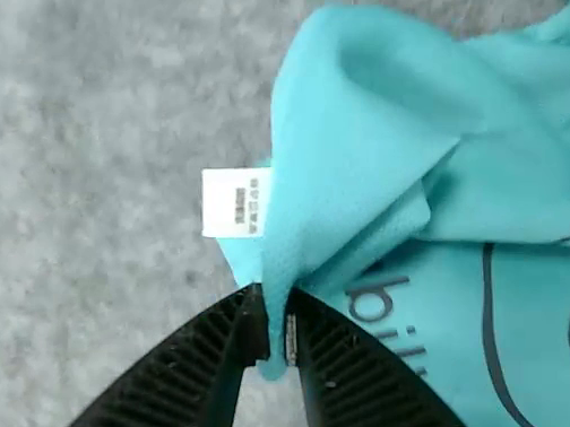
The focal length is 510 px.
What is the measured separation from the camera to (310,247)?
0.405 ft

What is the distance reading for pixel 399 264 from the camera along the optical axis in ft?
0.463

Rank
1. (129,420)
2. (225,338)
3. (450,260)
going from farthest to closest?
(450,260)
(225,338)
(129,420)

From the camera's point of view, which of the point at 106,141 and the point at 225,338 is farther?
the point at 106,141

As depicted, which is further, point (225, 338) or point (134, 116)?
point (134, 116)

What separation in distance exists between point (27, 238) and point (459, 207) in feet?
0.398

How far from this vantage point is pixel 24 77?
5.73 inches

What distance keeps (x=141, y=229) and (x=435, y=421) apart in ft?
0.325

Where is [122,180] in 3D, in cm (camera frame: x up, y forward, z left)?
(1.0, 14.9, 4.7)

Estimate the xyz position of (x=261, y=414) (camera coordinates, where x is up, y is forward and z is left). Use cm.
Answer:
(-6.2, 16.1, 0.7)

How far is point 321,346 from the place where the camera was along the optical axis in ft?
0.355

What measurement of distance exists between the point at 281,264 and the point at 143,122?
0.059 m

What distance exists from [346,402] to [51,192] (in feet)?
0.346

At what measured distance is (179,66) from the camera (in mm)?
144

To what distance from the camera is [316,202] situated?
12.0cm

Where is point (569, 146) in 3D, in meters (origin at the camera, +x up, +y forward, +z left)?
(0.018, 0.135, -0.075)

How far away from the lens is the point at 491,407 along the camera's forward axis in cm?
14.6

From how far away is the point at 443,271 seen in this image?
141 millimetres

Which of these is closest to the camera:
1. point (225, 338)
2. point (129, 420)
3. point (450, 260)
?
point (129, 420)

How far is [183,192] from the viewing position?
0.150m

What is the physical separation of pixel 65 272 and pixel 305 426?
8.7cm

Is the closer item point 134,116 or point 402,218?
point 402,218
